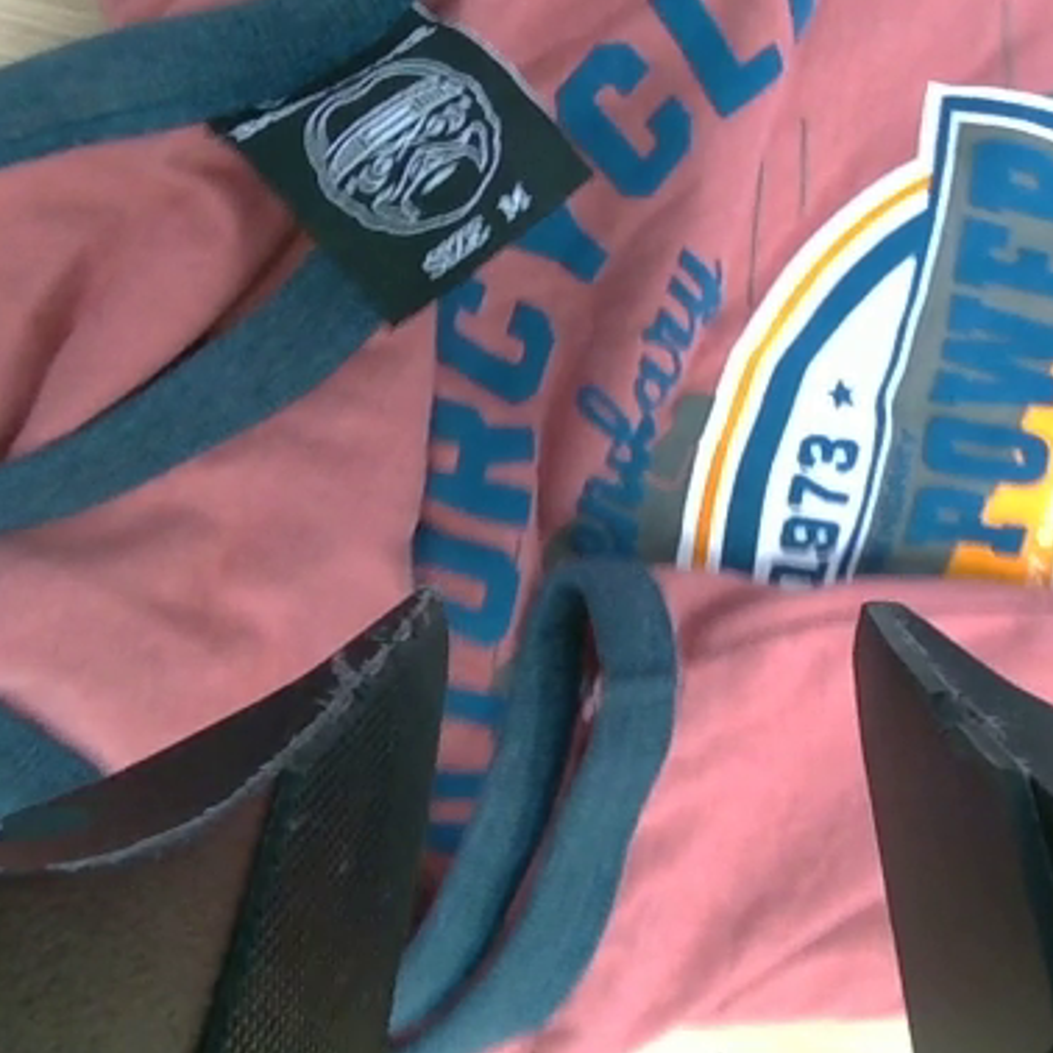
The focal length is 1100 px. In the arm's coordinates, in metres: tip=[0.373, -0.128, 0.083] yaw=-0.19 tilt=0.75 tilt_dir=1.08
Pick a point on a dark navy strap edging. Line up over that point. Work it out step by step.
Dark navy strap edging: at (455, 1012)
Going straight down, the gripper lands at: (589, 550)
Offset right in the picture ≈ -0.027 m
Offset up in the picture ≈ -0.084 m
Picture right, in the arm's axes = (cos(yaw), sin(yaw)) = (cos(-0.19), sin(-0.19)) = (0.982, -0.189)
Picture up, in the arm's axes = (-sin(yaw), cos(yaw)) = (0.189, 0.982)
Move = offset right × picture right + offset up × picture up = -0.027 × (0.982, -0.189) + (-0.084) × (0.189, 0.982) = (-0.042, -0.077) m
Target = tip + move = (0.373, -0.128) + (-0.042, -0.077) = (0.331, -0.205) m
Distance to move = √((-0.042)² + (-0.077)²) = 0.088 m
Already lined up (within 0.02 m)? 0.088 ≥ 0.02, so no
